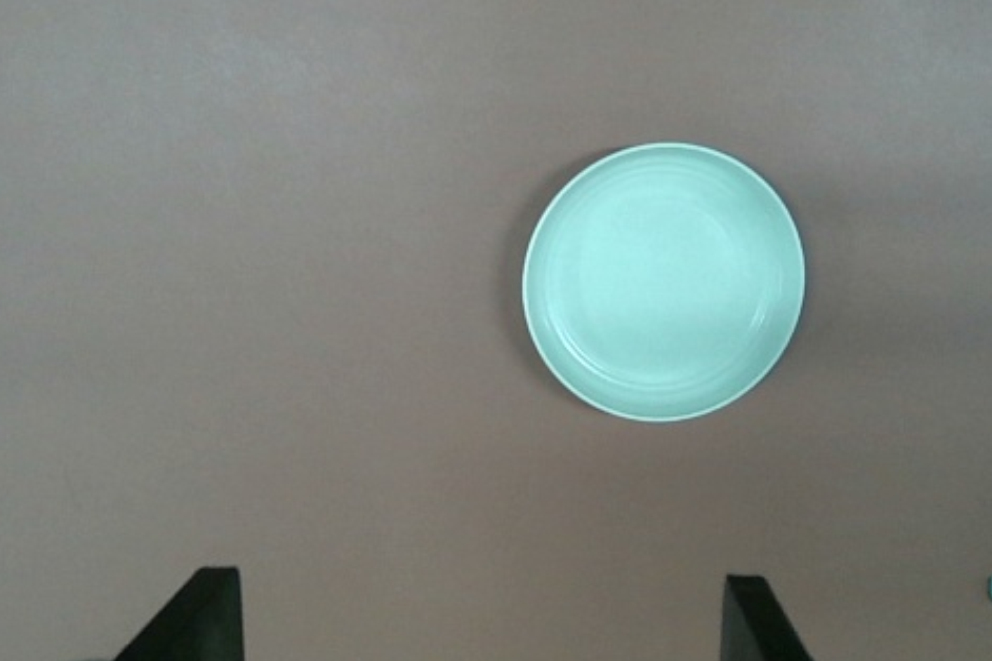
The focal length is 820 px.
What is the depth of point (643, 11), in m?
0.559
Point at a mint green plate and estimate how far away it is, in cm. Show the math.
Location: (666, 257)
Edge pixels: (523, 282), (803, 282)
Span in the image = 803 − 523 = 280 px
Physical span ≈ 19.8 cm
Depth = focal length × physical span / span in the image = 820 × 19.8 / 280 = 58.0 cm
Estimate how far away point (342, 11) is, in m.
0.552
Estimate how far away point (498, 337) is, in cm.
60.4
